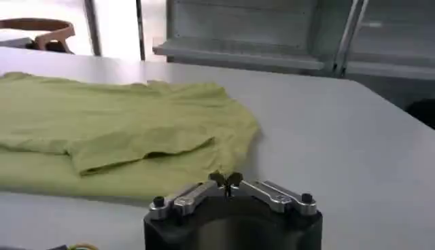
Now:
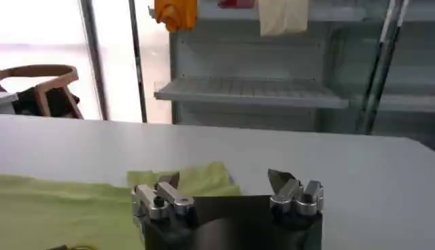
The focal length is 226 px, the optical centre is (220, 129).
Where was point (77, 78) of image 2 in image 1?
[74, 34]
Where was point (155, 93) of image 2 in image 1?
[153, 48]
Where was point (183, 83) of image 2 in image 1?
[178, 42]
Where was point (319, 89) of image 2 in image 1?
[301, 54]
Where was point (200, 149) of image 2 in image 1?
[198, 76]
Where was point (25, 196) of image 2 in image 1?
[81, 89]
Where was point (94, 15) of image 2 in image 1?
out of view
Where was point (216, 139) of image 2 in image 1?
[210, 72]
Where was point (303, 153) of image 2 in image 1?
[273, 82]
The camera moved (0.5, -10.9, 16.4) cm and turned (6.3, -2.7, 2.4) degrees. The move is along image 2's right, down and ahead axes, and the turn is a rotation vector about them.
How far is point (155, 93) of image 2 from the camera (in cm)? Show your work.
Match in image 1: (153, 48)
Lens distortion: small
Corrected for the turn = (153, 48) rotated by (-6.3, 2.7, -2.4) degrees = (164, 78)
Parallax in y = 78 - 93 = -15 px
Pixels from centre = 78 - 129 = -51 px
Depth = (focal length * move down - pixels from centre * move ahead) / parallax = (226 * (-10.9) - (-51) * 16.4) / (-15) = (-2463.4 - (-836.4)) / (-15) = -1627 / (-15) = 108.5 cm
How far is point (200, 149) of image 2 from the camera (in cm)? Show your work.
Match in image 1: (198, 76)
Lens distortion: small
Corrected for the turn = (198, 76) rotated by (-6.3, 2.7, -2.4) degrees = (207, 103)
Parallax in y = 103 - 149 = -46 px
Pixels from centre = 103 - 129 = -26 px
Depth = (focal length * move down - pixels from centre * move ahead) / parallax = (226 * (-10.9) - (-26) * 16.4) / (-46) = (-2463.4 - (-426.4)) / (-46) = -2037 / (-46) = 44.3 cm
